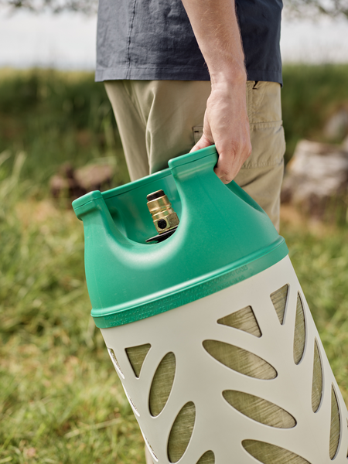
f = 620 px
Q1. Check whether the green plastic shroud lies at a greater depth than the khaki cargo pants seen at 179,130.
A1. no

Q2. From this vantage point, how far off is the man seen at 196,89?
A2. roughly 97.7cm

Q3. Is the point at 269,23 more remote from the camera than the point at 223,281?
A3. yes

